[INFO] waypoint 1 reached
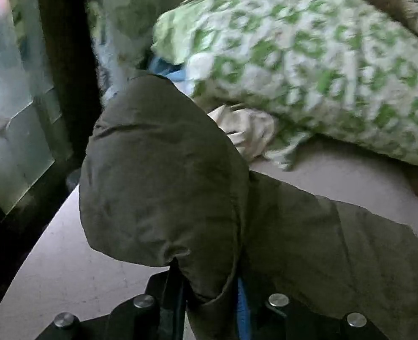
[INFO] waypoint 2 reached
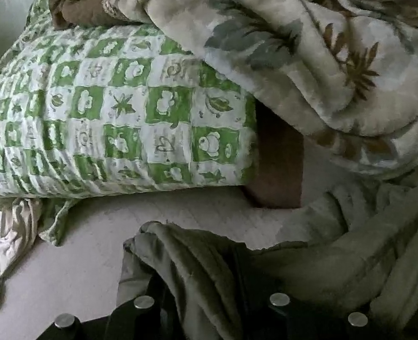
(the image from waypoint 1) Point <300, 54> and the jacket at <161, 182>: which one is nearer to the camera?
jacket at <161, 182>
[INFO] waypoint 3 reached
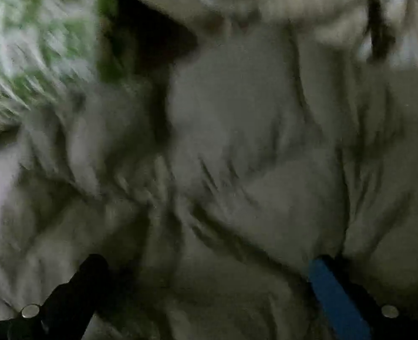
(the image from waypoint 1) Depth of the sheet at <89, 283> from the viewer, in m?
0.237
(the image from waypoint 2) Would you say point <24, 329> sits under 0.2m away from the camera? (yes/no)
No
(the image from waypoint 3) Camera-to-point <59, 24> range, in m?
0.168
